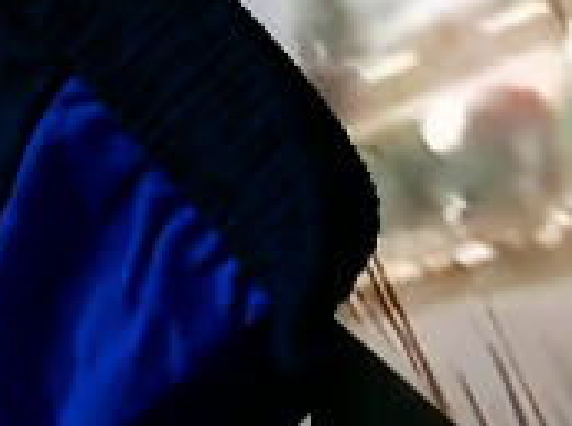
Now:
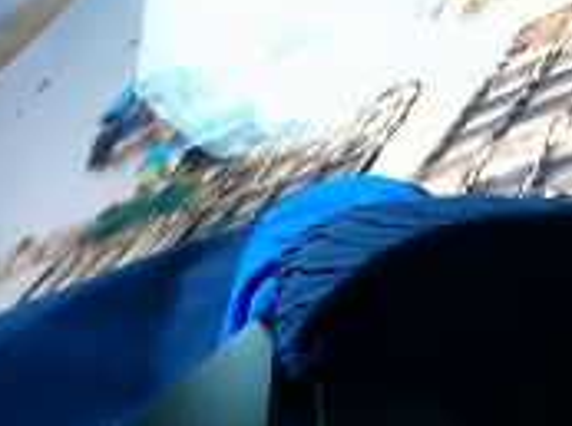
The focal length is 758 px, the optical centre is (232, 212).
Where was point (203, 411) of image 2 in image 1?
on the gripper
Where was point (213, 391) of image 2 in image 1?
on the gripper
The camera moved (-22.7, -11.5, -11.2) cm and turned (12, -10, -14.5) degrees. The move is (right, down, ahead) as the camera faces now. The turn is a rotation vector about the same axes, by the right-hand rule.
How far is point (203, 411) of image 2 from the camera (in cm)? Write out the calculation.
Same point in image 1: it moves with the camera, so can't triangulate
Depth by eye ≈ 11.4 cm
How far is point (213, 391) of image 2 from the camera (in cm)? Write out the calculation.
Same point in image 1: it moves with the camera, so can't triangulate
Depth by eye ≈ 12.1 cm
